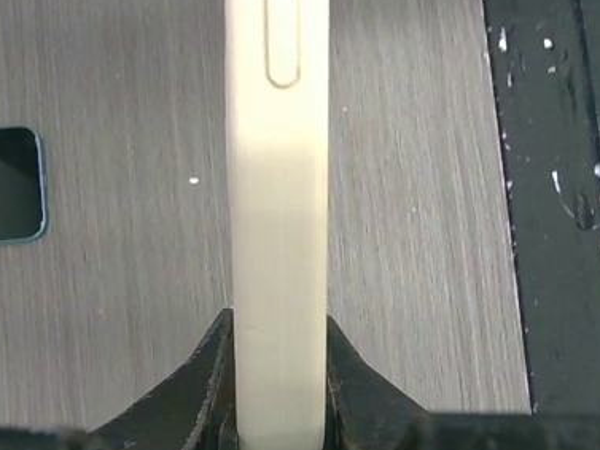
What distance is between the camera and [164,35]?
39.2cm

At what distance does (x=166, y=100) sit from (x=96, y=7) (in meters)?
0.076

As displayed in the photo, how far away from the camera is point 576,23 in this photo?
400 millimetres

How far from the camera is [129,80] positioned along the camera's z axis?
0.388 m

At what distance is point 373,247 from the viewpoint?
37.9 centimetres

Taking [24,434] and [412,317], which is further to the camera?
[412,317]

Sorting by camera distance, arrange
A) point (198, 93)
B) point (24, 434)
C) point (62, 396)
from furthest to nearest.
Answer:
point (198, 93) > point (62, 396) > point (24, 434)

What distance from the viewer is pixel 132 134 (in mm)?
384

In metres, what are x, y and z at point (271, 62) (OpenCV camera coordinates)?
(-0.003, -0.019, 0.072)

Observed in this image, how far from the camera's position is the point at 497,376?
0.370m

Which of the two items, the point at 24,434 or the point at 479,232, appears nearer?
the point at 24,434

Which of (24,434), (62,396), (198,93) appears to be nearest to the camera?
(24,434)

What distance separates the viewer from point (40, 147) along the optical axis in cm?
37.8

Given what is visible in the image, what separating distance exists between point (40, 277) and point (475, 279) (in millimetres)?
261

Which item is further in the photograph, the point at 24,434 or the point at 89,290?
the point at 89,290

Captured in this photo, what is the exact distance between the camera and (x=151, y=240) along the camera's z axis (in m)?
0.375

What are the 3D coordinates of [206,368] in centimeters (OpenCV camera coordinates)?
(-1.5, 2.4, 10.2)

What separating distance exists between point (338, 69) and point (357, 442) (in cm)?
34.4

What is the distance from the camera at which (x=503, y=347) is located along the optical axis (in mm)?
373

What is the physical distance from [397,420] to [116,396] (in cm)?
31.5

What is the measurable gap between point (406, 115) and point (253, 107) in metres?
0.329

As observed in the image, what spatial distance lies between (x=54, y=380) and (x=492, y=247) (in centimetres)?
27.4

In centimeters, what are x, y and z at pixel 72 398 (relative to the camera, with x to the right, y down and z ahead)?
(-13.4, 10.2, 36.2)
